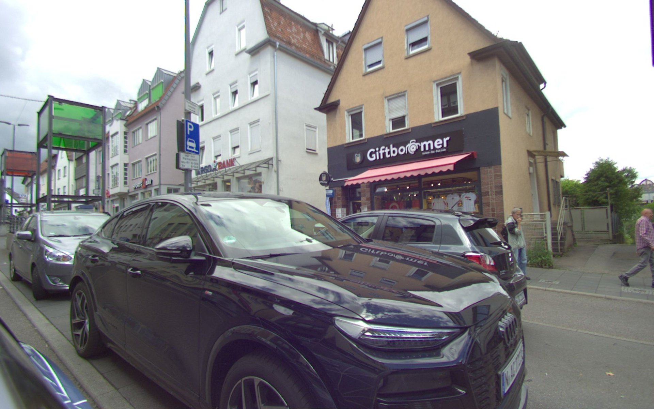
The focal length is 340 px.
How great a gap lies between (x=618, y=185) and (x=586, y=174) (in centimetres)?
176

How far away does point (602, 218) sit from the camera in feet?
56.4

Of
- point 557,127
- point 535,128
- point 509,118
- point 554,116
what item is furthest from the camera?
point 557,127

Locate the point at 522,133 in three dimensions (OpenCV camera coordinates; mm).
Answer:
(7762, -2614, 13157)

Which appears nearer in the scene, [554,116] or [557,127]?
[554,116]

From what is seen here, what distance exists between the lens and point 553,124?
19.1m

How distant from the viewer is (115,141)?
33475mm

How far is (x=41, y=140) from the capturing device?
13211mm

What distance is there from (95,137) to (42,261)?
31.5 feet

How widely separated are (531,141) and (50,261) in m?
16.3

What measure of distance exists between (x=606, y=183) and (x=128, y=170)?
38196mm

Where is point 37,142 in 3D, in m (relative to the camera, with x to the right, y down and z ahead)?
(-11.57, -2.42, 13.84)

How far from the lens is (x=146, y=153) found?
1176 inches

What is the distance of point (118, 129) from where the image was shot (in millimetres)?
32844

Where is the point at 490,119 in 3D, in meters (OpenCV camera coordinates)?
(5.46, -2.62, 11.00)

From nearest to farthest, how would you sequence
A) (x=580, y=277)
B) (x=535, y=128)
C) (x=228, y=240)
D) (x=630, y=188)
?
(x=228, y=240) → (x=580, y=277) → (x=535, y=128) → (x=630, y=188)

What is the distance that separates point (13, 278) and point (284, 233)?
23.0 ft

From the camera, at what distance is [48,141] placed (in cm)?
1313

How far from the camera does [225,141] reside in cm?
2124

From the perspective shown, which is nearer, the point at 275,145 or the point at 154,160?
the point at 275,145

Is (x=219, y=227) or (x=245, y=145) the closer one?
(x=219, y=227)

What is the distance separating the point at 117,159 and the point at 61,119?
20131 millimetres

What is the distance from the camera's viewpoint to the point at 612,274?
8734 mm
